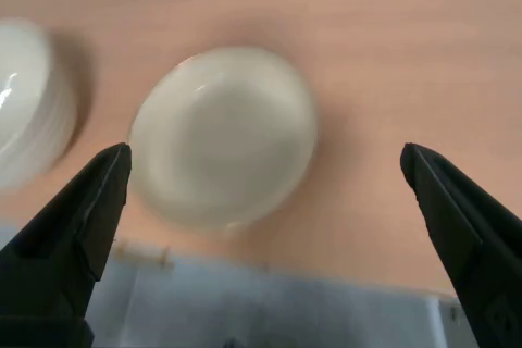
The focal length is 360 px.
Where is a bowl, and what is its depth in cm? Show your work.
Pixel: (225, 128)
Opposite edges: (129, 139), (315, 139)
Apparent span = 315 - 129 = 186 px
True span ~ 14.3 cm
Depth = focal length * true span / apparent span = 360 * 14.3 / 186 = 27.7 cm
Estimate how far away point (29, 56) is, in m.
0.293
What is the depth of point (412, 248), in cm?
21.1
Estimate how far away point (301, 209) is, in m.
0.236
